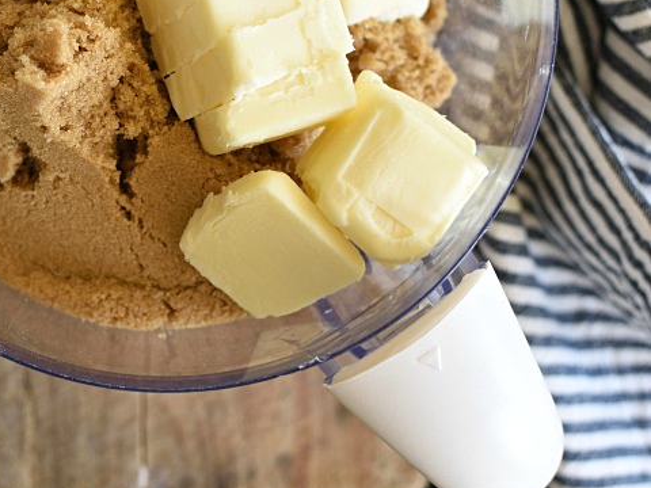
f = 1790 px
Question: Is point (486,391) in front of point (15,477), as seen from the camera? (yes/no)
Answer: Yes.

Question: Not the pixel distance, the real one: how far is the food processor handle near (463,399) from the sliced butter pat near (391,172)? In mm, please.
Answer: About 60 mm.

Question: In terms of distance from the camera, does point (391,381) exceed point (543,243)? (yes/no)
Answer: No.

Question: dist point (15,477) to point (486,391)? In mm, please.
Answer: About 171 mm.

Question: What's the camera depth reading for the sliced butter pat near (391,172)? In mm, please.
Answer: About 434 mm.

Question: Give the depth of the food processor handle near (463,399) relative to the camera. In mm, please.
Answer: About 442 mm.

